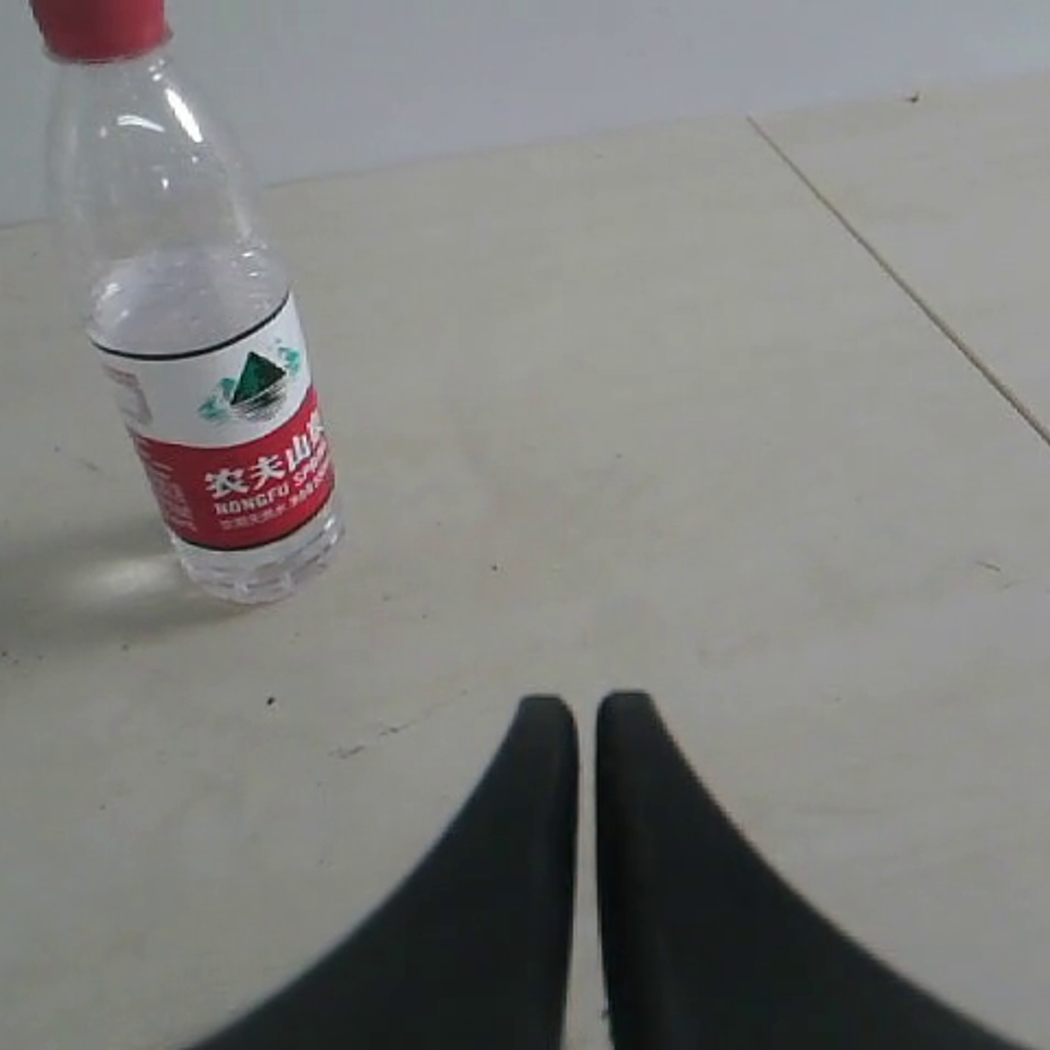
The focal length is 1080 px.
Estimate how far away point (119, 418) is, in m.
0.497
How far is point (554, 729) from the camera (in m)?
0.106
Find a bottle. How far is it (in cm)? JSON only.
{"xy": [182, 289], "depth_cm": 32.4}
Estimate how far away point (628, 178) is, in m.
0.657
